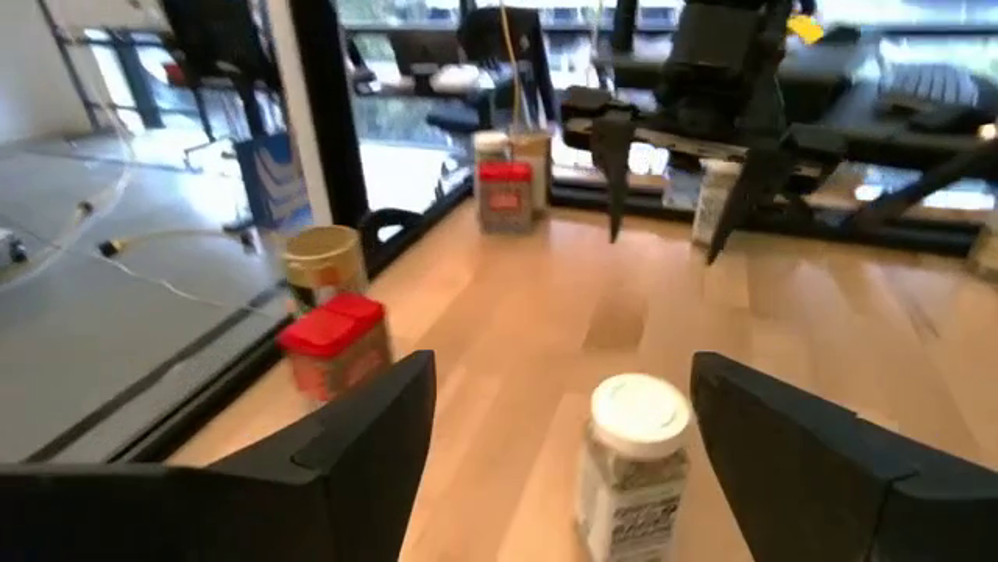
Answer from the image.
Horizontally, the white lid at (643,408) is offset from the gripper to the right.
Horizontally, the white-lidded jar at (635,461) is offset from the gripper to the right.
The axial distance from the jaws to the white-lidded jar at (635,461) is 89 mm.
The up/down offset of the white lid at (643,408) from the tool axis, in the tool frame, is 77 mm down.
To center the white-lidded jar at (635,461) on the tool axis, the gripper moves 48 mm to the right and 95 mm down.
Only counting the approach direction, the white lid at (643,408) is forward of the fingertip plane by 104 mm.
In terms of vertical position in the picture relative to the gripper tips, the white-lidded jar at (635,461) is further down.
